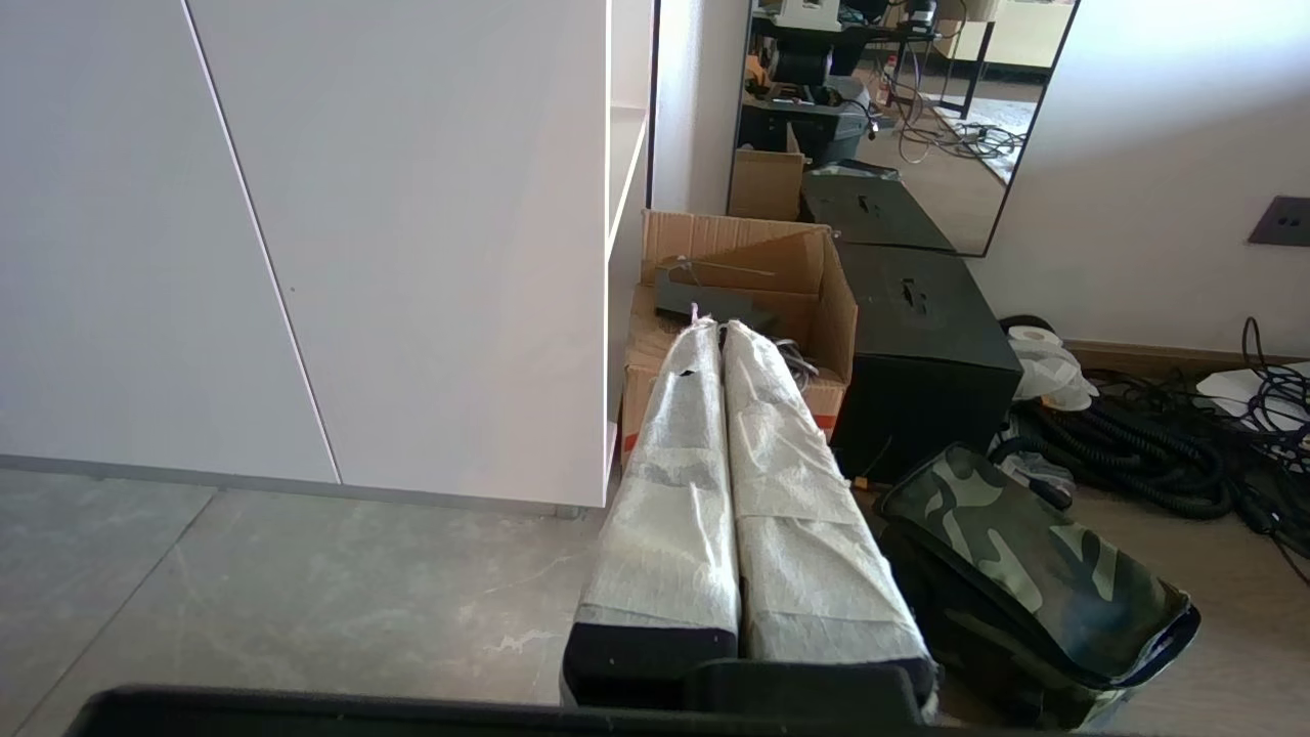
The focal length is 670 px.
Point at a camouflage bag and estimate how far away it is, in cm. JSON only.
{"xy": [1052, 622], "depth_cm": 70.7}
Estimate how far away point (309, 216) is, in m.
0.634
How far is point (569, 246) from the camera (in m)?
0.636
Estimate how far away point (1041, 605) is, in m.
0.722
